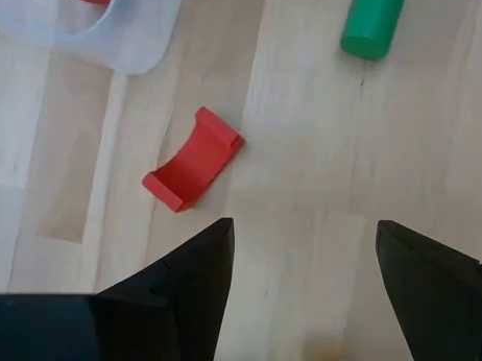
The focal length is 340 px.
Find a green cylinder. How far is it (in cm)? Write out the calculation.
Location: (379, 0)
Opposite edges: (350, 11), (396, 25)
Size in pixels = √((396 - 350)² + (25 - 11)²) = 48 px
Physical size ≈ 2.9 cm
Distance from the camera = focal length × physical size / size in pixels = 340 × 2.9 / 48 = 20.5 cm
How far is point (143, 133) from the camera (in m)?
0.233
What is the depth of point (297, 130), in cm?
22.8
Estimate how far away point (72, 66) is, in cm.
23.4
